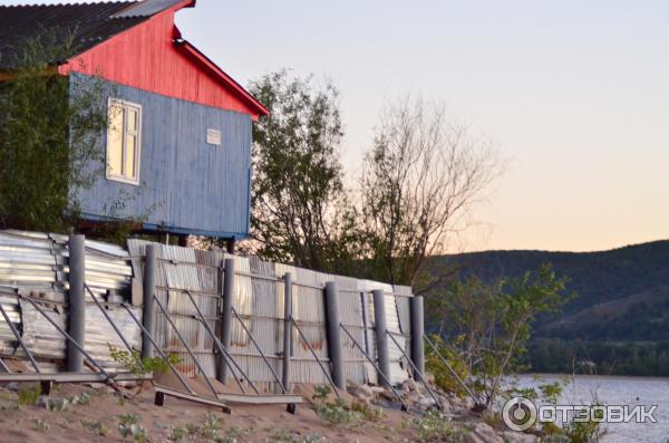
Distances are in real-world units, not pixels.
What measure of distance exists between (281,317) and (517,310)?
790 centimetres

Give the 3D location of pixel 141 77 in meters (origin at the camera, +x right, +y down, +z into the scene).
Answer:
(-3.74, -2.78, 25.39)

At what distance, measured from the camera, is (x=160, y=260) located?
1798 cm

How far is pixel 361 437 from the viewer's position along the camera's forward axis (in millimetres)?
17125

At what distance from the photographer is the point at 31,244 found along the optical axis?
16.1 metres

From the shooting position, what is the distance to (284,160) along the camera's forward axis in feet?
133

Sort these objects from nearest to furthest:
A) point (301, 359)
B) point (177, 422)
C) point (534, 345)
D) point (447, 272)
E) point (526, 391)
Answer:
point (177, 422)
point (301, 359)
point (526, 391)
point (447, 272)
point (534, 345)

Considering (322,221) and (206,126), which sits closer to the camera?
(206,126)

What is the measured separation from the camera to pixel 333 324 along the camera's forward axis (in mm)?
21891

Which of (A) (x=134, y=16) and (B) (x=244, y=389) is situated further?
(A) (x=134, y=16)

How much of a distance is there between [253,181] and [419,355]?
16.8m

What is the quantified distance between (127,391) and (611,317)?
65.3m

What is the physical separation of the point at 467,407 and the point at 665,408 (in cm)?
3044

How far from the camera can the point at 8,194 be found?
770 inches

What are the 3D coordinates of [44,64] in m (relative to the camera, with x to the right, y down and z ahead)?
(-4.78, -2.59, 21.61)

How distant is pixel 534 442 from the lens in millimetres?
22328

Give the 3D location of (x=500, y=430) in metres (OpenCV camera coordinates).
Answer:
(2.94, 3.70, 23.33)

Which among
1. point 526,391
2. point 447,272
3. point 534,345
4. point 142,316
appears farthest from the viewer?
point 534,345

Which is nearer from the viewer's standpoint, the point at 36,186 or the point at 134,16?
the point at 36,186

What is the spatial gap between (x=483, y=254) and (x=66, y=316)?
24058mm

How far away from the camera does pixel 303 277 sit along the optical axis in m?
21.5

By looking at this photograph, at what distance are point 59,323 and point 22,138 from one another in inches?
182

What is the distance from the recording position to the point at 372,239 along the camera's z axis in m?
38.5
